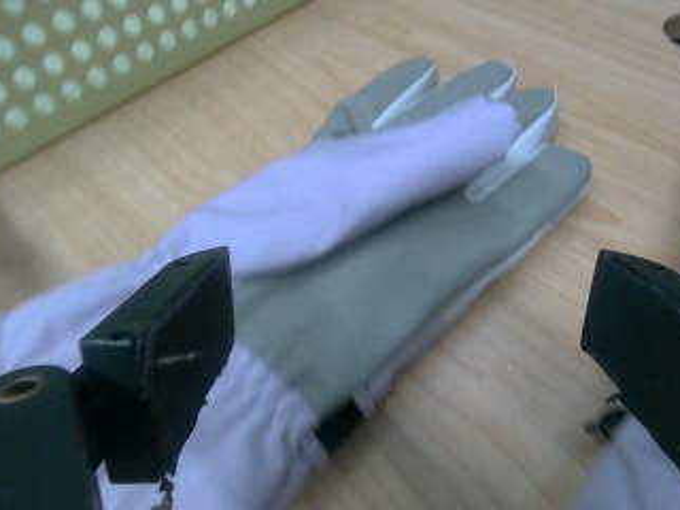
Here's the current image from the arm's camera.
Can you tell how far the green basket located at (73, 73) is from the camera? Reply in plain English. The green basket located at (73, 73) has a depth from the camera of 0.244 meters.
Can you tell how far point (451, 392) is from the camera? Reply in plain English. Point (451, 392) has a depth from the camera of 0.158 meters.
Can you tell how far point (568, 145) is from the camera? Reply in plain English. Point (568, 145) has a depth from the camera of 0.220 meters.
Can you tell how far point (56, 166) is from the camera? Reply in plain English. Point (56, 166) has a depth from the camera of 0.248 meters.
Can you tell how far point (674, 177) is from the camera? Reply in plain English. Point (674, 177) has a depth from the camera of 0.202 meters.
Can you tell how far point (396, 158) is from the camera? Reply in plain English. Point (396, 158) has a depth from the camera of 0.158 meters.
